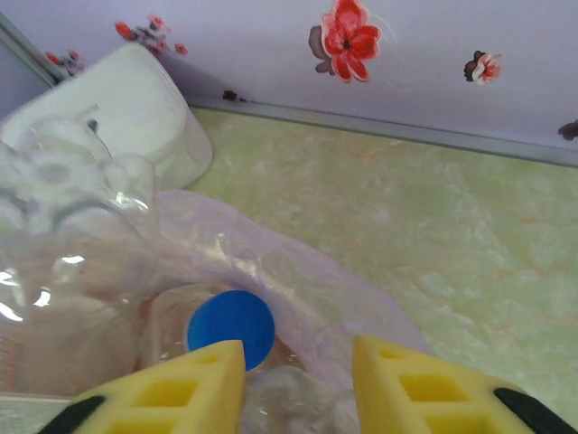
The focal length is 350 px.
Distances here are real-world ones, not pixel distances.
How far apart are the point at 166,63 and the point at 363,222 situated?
1.329 ft

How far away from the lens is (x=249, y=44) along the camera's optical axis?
0.471 meters

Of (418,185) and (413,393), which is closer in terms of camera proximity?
(413,393)

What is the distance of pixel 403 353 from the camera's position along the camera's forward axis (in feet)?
0.262

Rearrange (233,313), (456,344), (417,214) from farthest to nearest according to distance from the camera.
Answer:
(417,214), (456,344), (233,313)

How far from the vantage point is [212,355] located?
0.264ft

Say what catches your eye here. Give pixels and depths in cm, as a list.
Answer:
- blue cap [230,327]: 12.8 cm

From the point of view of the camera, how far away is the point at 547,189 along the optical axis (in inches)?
16.44

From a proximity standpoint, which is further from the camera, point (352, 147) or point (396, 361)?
point (352, 147)

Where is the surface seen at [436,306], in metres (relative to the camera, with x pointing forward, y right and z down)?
(0.388, 0.161, 0.099)

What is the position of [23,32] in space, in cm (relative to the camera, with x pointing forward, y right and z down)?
(61.7, -47.5, -32.8)

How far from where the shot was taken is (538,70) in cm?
36.9

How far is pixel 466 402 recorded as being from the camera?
6.2 cm

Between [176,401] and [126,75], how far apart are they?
1.759ft

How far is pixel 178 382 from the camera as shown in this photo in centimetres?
7.1

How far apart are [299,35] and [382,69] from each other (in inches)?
4.37

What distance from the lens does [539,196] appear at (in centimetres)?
41.6

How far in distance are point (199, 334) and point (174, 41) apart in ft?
1.665
